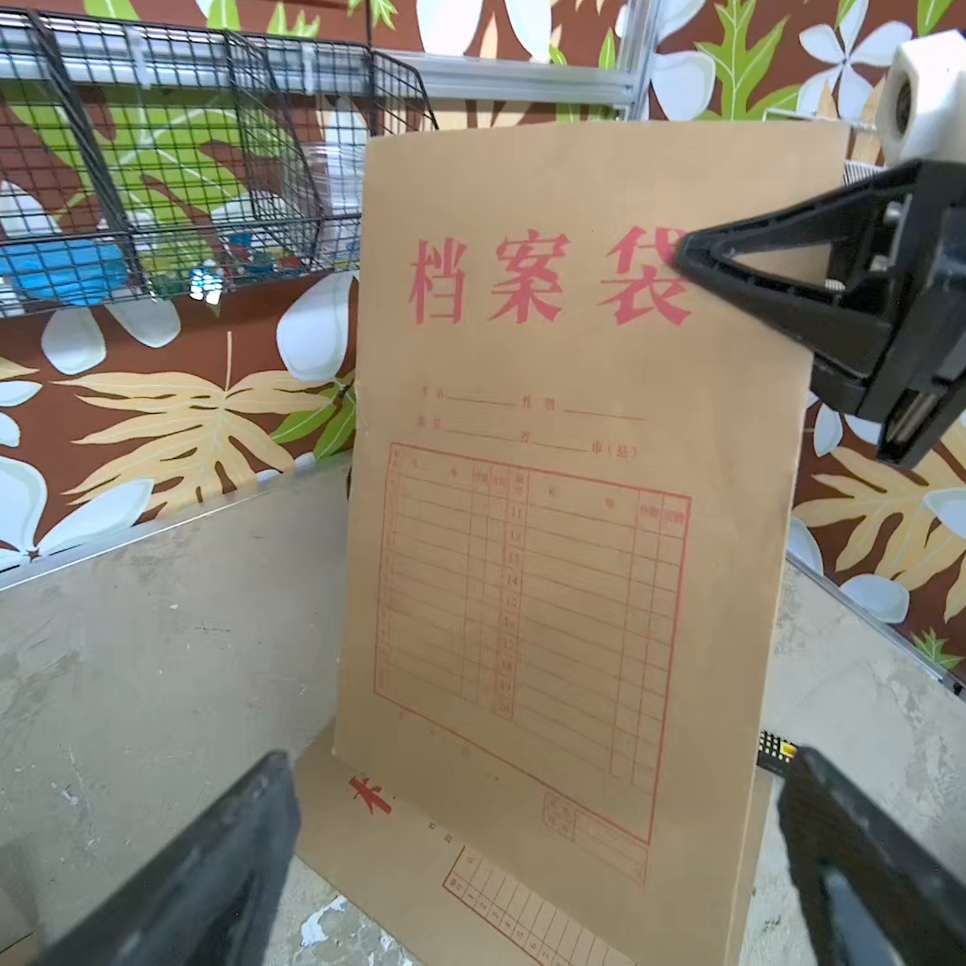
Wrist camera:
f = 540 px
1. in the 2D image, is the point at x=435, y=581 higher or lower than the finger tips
higher
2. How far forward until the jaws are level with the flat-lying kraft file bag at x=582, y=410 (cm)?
~15.0 centimetres
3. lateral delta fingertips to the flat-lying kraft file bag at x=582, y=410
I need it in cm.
right: 1.4 centimetres
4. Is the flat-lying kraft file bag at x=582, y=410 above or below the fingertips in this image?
above
